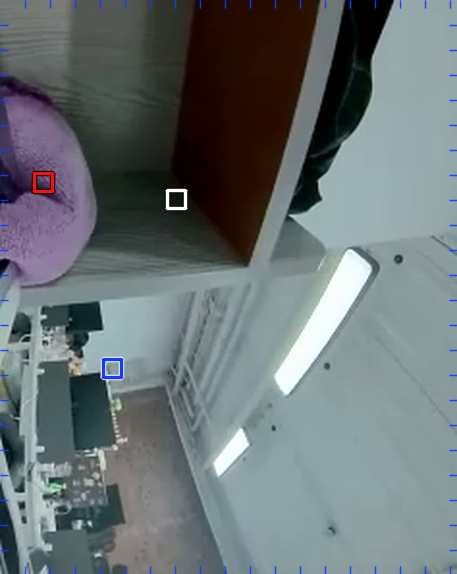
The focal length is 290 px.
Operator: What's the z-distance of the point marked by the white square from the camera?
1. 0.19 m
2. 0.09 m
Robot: 1.
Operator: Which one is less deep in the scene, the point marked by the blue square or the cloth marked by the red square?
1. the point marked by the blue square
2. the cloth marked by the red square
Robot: 2.
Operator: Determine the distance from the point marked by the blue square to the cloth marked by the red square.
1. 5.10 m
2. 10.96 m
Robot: 1.
